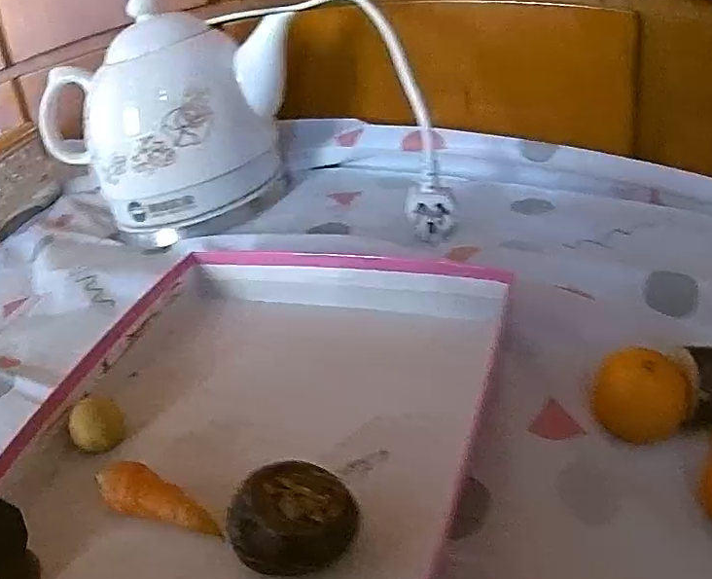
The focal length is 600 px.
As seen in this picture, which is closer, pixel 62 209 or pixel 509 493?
pixel 509 493

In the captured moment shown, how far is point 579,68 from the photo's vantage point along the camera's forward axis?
0.418 m

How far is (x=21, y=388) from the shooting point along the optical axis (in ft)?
1.040

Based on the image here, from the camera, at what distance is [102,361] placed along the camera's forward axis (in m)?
0.281

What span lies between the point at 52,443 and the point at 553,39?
0.425m

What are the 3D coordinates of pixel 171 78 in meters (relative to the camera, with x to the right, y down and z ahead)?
(-0.129, -0.156, 0.398)

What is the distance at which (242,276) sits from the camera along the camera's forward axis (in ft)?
1.117

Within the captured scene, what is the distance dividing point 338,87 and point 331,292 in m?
0.271

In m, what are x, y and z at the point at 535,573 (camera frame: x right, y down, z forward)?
(0.062, 0.094, 0.180)

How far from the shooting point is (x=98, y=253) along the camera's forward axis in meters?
0.450

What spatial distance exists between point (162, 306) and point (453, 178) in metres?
0.249

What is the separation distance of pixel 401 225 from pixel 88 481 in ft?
0.842

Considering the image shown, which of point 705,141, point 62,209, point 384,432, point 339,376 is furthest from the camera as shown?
point 62,209

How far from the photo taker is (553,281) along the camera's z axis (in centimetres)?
31.2

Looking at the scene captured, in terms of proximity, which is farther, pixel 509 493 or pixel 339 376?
pixel 339 376

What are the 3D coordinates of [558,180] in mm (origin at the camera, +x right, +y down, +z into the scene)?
(149, -87, 430)

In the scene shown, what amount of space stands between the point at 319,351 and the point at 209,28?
0.949 ft

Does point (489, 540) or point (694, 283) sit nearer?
point (489, 540)

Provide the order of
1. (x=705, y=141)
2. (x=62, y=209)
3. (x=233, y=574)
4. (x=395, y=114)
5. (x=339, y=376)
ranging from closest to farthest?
(x=233, y=574), (x=339, y=376), (x=705, y=141), (x=395, y=114), (x=62, y=209)

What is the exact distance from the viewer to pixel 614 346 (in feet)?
0.898

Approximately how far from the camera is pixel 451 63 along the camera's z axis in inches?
18.31

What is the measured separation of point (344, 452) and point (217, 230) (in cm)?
26.3

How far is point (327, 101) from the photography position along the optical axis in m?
0.534
